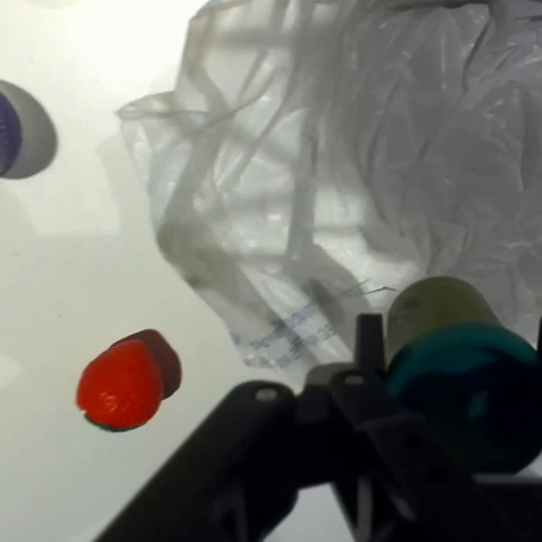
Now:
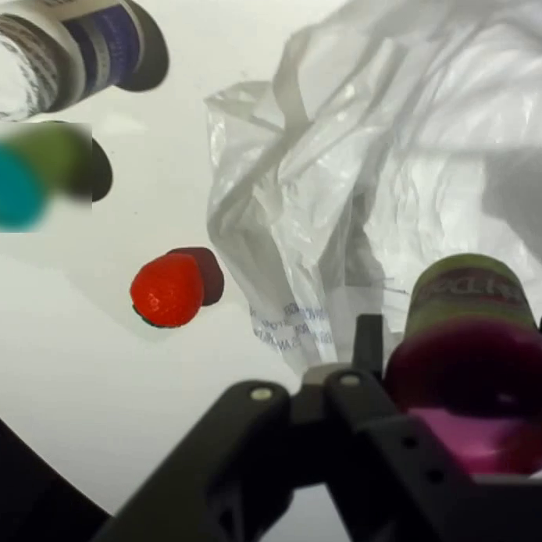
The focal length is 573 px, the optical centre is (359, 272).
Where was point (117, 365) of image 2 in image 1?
[81, 515]
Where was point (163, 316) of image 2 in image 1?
[124, 415]
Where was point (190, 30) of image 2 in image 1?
[73, 95]
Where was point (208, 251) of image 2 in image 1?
[156, 332]
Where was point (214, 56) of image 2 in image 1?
[105, 115]
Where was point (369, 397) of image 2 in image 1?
on the gripper
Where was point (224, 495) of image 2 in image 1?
on the gripper
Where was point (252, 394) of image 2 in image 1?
on the gripper
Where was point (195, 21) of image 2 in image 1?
[75, 83]
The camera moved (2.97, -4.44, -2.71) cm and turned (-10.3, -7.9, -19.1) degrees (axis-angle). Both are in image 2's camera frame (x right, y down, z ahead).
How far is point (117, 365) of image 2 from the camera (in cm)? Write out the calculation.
In image 1: (81, 515)
Lens distortion: small
With the camera's turn undone = (81, 515) rotated by (10.3, 7.9, 19.1) degrees = (141, 313)
Parallax in y = 313 - 365 = -52 px
Pixels from centre = 313 - 272 = 41 px
Depth = (focal length * move down - pixels from centre * move ahead) / parallax = (573 * (-4.44) - 41 * (-2.71)) / (-52) = (-2544.12 - (-111.11)) / (-52) = -2433.01 / (-52) = 46.8 cm
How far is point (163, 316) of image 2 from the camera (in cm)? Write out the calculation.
In image 1: (124, 415)
Lens distortion: small
With the camera's turn undone = (124, 415) rotated by (10.3, 7.9, 19.1) degrees = (199, 241)
Parallax in y = 241 - 316 = -75 px
Pixels from centre = 241 - 272 = -31 px
Depth = (focal length * move down - pixels from centre * move ahead) / parallax = (573 * (-4.44) - (-31) * (-2.71)) / (-75) = (-2544.12 - 84.01) / (-75) = -2628.13 / (-75) = 35.0 cm
